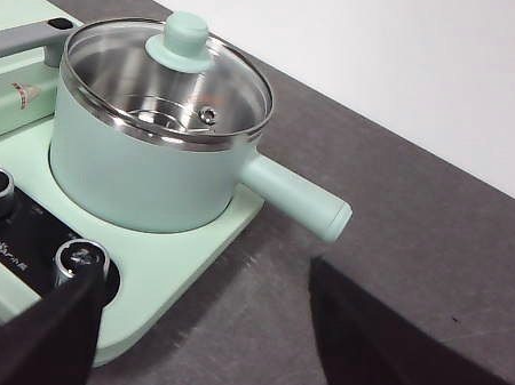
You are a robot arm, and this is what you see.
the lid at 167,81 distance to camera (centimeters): 39.3
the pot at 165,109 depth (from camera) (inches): 16.6
